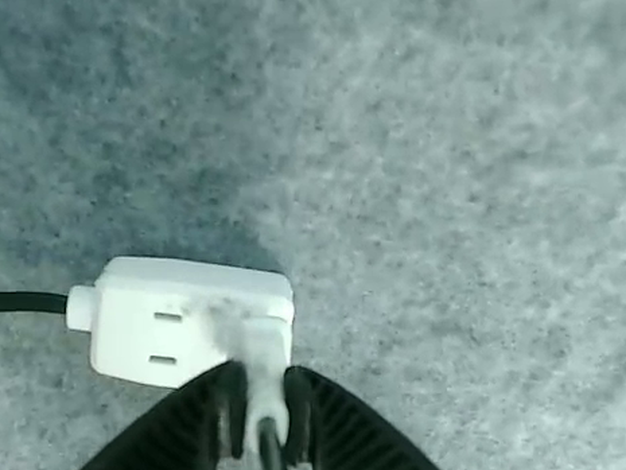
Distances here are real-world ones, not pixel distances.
Checking: how far is point (622, 12) from point (383, 144)? about 2.2 in
How far from point (193, 66) is point (256, 146)? about 0.8 in
Please tell me the depth of point (365, 306) as seen from the camera. about 6.0 in
How much distance separates the camera from point (256, 146)? about 5.5 in
is point (606, 195) closer than 3 in to the camera nope
Please estimate how far point (314, 156) lies from point (365, 306). about 1.6 in
Say whether point (314, 156) is located less than 2 in from the camera that shot this. nope
i need the depth for point (193, 66) about 5.3 in
